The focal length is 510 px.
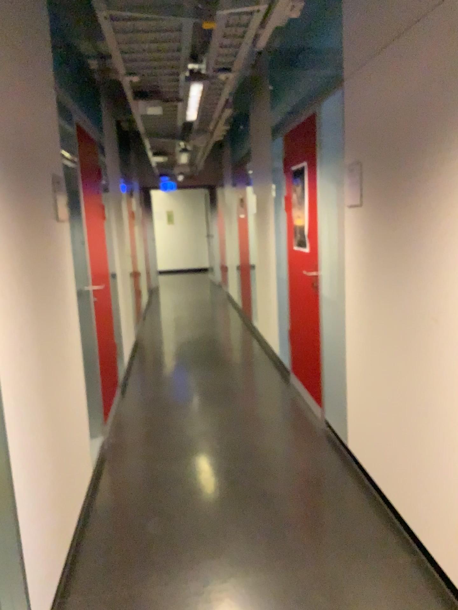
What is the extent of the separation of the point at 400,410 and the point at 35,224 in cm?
173

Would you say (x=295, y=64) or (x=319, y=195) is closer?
(x=319, y=195)

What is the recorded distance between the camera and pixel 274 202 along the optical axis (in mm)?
4812

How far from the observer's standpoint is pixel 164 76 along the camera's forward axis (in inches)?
115

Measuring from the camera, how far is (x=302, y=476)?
2.91 meters

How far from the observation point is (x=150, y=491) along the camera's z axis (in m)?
2.84

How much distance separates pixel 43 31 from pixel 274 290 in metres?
3.01

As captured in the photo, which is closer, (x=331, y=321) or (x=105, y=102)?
(x=331, y=321)

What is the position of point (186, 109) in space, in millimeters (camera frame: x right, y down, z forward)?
(-318, -1429, 3896)

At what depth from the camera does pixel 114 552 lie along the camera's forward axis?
2312mm

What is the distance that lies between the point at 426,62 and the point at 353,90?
2.63 feet

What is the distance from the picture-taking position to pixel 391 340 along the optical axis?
234 centimetres

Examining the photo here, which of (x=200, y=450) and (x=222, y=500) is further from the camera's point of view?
(x=200, y=450)

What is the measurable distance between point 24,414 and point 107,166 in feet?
9.33

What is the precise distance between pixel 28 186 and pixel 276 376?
130 inches

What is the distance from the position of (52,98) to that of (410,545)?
2629 millimetres

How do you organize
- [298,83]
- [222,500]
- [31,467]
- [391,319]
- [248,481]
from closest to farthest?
[31,467], [391,319], [222,500], [248,481], [298,83]

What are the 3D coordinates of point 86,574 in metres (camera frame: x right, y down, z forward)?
(-0.60, 1.17, 2.18)

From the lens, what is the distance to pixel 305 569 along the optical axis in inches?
84.4

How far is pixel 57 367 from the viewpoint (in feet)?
7.27

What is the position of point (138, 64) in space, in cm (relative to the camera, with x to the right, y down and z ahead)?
(-48, -126, 276)

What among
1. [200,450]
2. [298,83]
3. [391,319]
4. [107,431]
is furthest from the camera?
[298,83]

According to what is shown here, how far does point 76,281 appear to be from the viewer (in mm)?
2791
